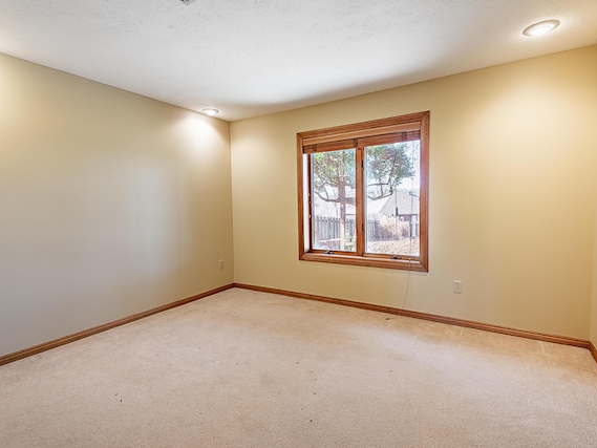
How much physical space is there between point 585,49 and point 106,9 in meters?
3.49

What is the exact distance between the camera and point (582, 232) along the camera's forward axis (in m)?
2.59

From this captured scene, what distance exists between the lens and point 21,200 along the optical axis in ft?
8.58

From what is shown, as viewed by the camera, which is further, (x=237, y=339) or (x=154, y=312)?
(x=154, y=312)

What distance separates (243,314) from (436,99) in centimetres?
302

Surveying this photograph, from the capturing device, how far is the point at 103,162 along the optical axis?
10.3 ft

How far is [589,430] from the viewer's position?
166 cm

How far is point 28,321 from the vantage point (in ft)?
8.71

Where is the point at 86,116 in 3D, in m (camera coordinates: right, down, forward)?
(-1.98, -1.00, 3.01)

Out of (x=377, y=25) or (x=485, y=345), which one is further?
(x=485, y=345)

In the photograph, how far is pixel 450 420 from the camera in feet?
5.78

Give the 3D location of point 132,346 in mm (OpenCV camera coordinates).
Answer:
(-1434, 1063, 2776)

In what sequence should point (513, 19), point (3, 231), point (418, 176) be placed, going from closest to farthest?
1. point (513, 19)
2. point (3, 231)
3. point (418, 176)

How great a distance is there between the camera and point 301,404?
1.92 meters

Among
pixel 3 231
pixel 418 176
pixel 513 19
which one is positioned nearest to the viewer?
pixel 513 19

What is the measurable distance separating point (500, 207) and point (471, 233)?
0.34 m

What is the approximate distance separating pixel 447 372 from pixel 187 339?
85.5 inches

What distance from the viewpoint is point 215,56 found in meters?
2.62

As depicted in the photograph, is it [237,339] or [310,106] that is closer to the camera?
[237,339]

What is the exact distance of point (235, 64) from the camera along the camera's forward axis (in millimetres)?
2774

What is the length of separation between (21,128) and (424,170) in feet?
11.8

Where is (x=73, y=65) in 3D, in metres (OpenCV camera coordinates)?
(-1.91, -1.35, 2.74)

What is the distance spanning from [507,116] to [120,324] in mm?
4192
